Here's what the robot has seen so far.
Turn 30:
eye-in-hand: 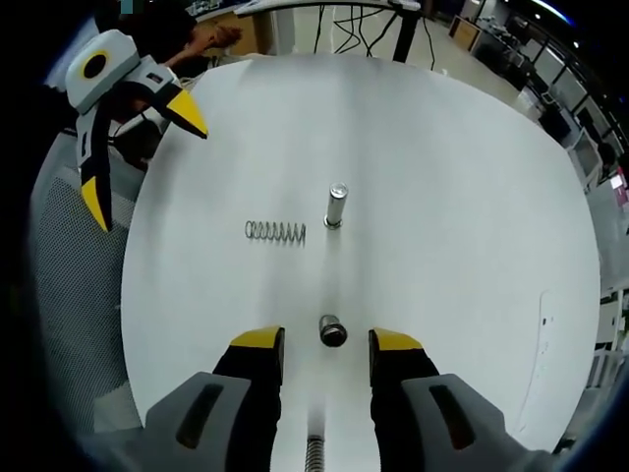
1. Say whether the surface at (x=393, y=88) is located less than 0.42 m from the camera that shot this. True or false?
true
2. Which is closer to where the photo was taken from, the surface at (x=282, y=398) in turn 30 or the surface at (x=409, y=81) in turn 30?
the surface at (x=282, y=398) in turn 30
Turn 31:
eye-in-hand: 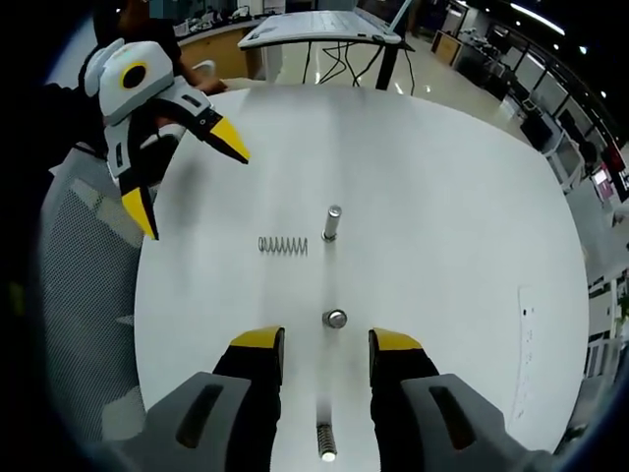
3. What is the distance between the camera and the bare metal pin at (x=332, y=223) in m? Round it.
about 0.19 m
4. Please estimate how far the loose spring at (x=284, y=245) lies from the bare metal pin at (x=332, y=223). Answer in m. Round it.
about 0.06 m
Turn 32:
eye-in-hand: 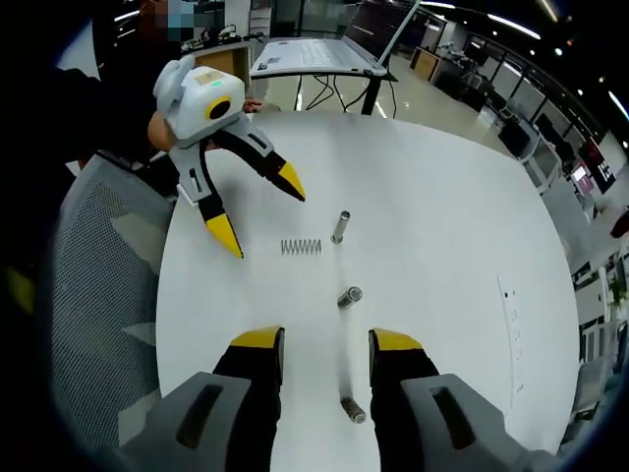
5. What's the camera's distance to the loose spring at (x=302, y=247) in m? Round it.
about 0.28 m
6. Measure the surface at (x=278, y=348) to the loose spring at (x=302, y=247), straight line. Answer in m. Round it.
about 0.20 m
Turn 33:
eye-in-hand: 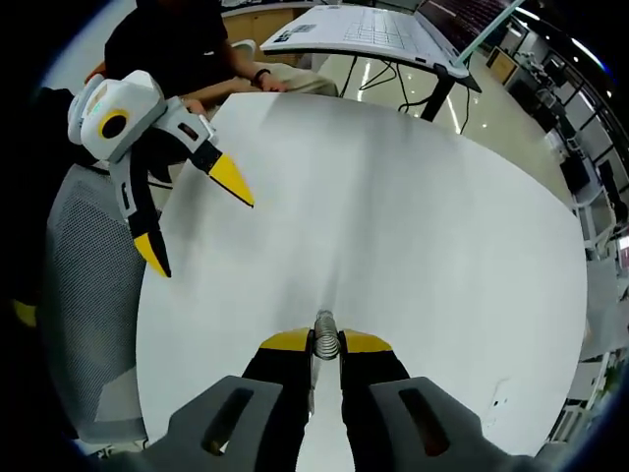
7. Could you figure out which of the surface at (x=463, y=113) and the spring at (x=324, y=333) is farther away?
the surface at (x=463, y=113)
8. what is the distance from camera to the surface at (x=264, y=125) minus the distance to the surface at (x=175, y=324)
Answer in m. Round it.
about 0.09 m
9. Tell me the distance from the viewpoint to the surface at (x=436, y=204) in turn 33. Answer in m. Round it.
about 0.26 m
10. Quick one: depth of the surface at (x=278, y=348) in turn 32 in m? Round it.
about 0.08 m
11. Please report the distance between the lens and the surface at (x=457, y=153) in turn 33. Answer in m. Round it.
about 0.29 m
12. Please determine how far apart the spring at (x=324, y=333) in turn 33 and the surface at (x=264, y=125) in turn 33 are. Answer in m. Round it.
about 0.31 m
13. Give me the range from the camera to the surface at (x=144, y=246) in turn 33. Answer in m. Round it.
about 0.14 m
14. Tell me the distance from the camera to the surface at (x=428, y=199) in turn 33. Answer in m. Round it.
about 0.26 m
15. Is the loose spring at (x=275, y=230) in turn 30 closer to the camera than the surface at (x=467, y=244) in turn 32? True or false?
true
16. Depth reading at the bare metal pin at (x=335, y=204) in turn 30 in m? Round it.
about 0.14 m
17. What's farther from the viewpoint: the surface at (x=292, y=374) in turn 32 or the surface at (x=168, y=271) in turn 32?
the surface at (x=168, y=271) in turn 32
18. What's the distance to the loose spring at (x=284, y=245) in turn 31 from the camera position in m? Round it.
about 0.23 m
